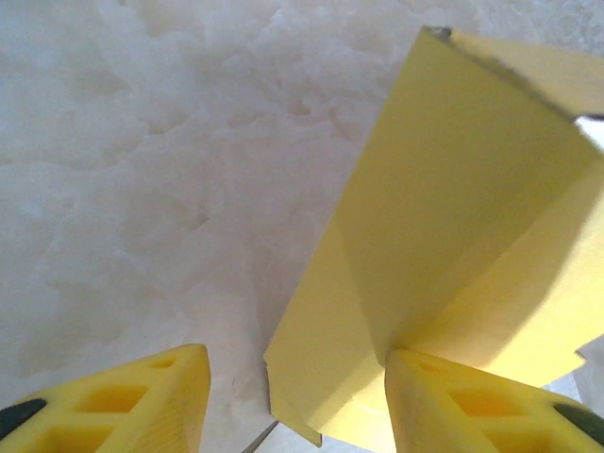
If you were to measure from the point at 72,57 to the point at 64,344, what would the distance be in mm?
116

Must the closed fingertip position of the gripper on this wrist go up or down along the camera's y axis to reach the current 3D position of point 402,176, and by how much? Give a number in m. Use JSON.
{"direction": "up", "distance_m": 0.045}

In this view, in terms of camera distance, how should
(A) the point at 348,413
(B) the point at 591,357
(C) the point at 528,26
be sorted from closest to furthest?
(A) the point at 348,413
(B) the point at 591,357
(C) the point at 528,26

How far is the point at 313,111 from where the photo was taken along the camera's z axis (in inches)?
8.18

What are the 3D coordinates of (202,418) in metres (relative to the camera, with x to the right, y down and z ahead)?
(-0.023, 0.046, 0.089)

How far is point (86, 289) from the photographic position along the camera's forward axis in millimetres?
137

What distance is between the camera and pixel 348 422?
122 millimetres

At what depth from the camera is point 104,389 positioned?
7.1cm

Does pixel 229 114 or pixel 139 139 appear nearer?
pixel 139 139

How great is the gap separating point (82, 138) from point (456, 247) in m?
0.15

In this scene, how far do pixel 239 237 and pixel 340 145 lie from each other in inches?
3.27

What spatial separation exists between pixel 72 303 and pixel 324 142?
14.3cm

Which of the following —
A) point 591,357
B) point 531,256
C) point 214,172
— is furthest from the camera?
point 591,357

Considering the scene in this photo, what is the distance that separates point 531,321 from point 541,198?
0.121 ft

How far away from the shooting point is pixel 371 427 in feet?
0.41

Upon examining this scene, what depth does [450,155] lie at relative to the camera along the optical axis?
0.216ft

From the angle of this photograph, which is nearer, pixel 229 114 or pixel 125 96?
pixel 125 96

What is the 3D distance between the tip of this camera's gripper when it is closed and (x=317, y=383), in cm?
3.4

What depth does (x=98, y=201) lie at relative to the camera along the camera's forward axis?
0.15 m

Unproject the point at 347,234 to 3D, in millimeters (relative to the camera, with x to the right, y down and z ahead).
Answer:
(13, 1, 96)

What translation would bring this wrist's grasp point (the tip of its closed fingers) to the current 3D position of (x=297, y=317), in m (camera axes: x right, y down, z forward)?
(0.000, -0.004, 0.033)

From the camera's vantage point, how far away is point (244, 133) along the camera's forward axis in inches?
7.25

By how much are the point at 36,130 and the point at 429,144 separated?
0.15 meters

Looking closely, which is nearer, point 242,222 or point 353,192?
point 353,192

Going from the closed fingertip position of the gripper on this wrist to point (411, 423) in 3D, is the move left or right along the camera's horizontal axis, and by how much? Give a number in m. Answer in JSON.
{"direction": "right", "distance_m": 0.023}

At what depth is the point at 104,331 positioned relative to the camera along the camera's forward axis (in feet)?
0.45

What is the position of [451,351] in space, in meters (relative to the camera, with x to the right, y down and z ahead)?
(0.037, 0.029, 0.088)
